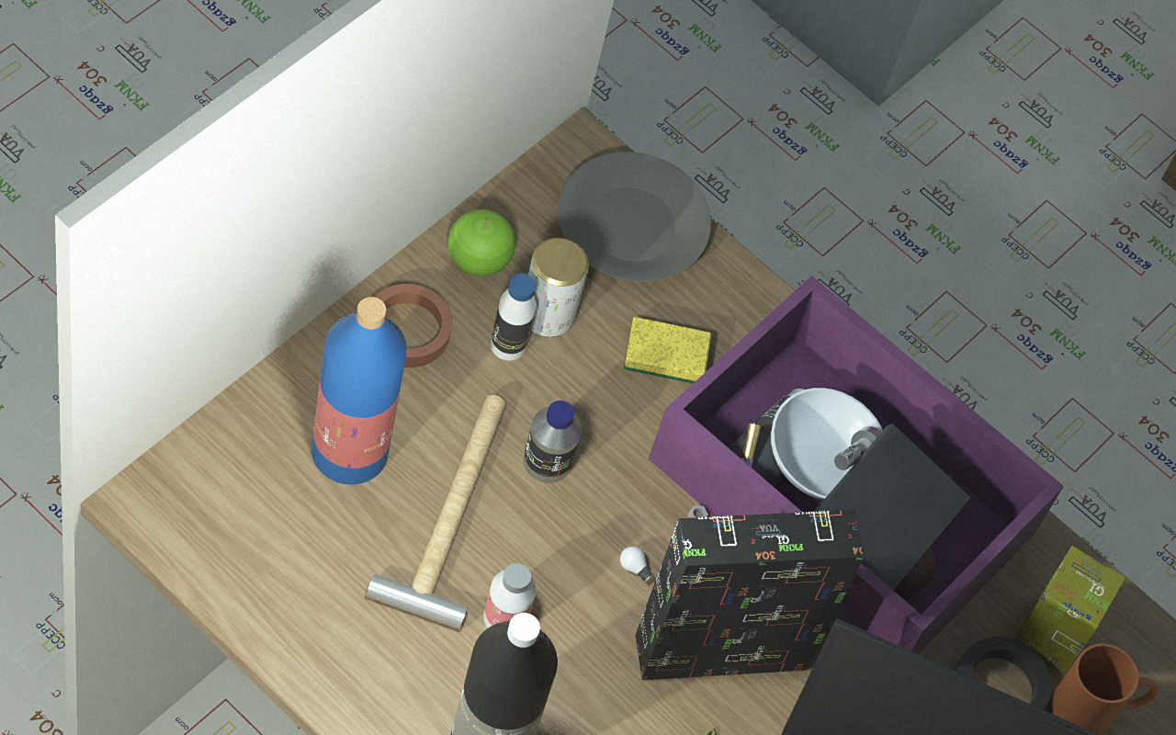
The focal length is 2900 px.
**Question:** Give an estimate of the distance between the box at [896, 503] and the bottle at [510, 594]. Give it in m. Digits only.
**Answer:** 0.45

**Question:** How far does the camera sit from the box at [896, 503]? Give it in m. Digits only.
**Answer:** 3.25

**Question:** For this image, determine the depth of the spot at [880, 476]. Give it in m. Digits only.
**Answer:** 3.25

